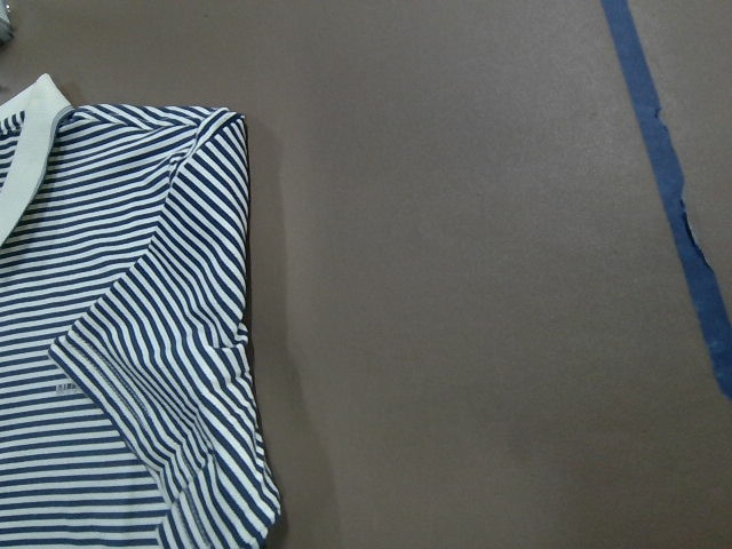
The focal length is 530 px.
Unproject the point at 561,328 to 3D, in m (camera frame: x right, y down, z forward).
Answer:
(0.080, 0.023, 0.219)

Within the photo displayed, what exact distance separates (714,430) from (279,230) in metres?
0.209

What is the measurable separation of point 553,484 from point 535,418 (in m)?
0.026

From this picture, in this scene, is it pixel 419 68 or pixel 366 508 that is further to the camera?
pixel 419 68

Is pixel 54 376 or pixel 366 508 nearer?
pixel 366 508

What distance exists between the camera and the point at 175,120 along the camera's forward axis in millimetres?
304

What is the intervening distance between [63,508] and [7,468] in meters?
0.048

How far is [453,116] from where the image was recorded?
25.6 centimetres

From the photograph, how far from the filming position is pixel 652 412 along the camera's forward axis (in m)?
0.201

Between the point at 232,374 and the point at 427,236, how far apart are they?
11.3cm

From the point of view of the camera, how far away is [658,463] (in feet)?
0.647

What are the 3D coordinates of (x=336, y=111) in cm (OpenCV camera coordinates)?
(-1.6, -8.6, 28.1)

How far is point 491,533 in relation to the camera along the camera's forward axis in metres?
0.212

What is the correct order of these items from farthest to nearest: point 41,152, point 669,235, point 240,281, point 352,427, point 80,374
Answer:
point 41,152 > point 80,374 > point 240,281 > point 352,427 > point 669,235

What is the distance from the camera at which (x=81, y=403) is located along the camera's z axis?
0.294 meters

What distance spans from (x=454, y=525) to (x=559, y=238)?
12.8 centimetres

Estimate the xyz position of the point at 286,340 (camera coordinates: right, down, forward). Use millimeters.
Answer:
(-40, 34, 263)

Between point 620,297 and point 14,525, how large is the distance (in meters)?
0.333

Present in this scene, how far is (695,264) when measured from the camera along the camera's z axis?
0.679ft

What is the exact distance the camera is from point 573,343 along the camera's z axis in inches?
8.52

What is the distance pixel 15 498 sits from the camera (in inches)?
11.55

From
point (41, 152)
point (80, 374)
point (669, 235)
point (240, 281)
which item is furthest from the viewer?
point (41, 152)

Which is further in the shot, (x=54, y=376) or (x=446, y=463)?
(x=54, y=376)
